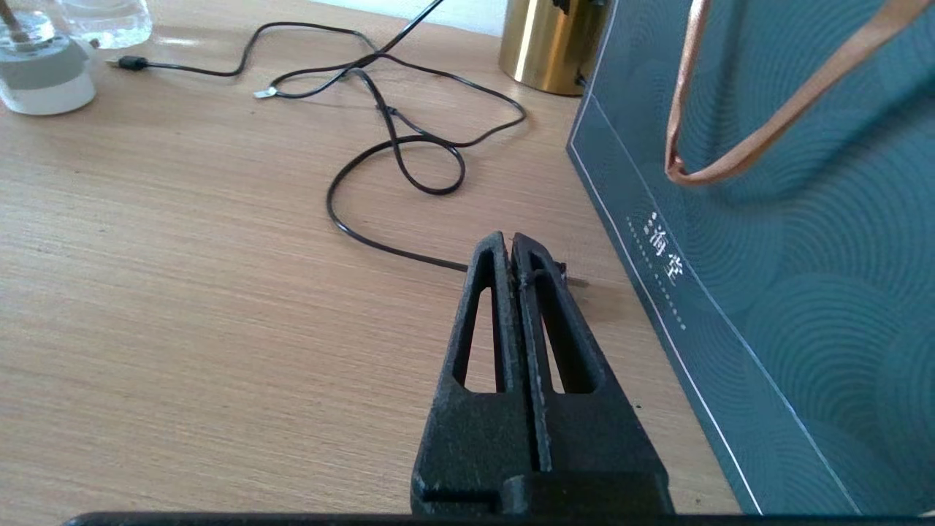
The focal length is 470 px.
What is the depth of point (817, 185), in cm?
18.1
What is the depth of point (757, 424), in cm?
21.5
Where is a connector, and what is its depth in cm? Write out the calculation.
Position in the image: (131, 63)
Edges: (107, 63), (148, 63)
Size in the image = 148 - 107 = 41 px
True size ~ 3.8 cm
Distance from the camera = focal length * true size / size in the image = 470 * 3.8 / 41 = 43.6 cm
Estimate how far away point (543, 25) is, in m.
0.45
